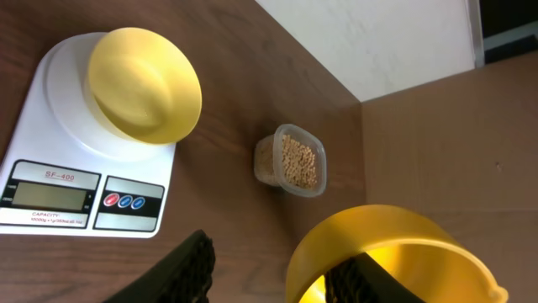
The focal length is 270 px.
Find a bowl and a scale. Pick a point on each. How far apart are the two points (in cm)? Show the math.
Bowl: pixel (143, 84), depth ~ 30.8 cm
Scale: pixel (38, 135), depth ~ 24.3 cm
Difference across the image ~ 8.9 cm
Depth difference = 30.8 - 24.3 = 6.5 cm
Distance = sqrt(difference across the image**2 + depth difference**2) = sqrt(8.9**2 + 6.5**2) = 11.0 cm
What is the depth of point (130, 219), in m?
0.302
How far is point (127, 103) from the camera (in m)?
0.294
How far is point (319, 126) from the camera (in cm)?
73.5
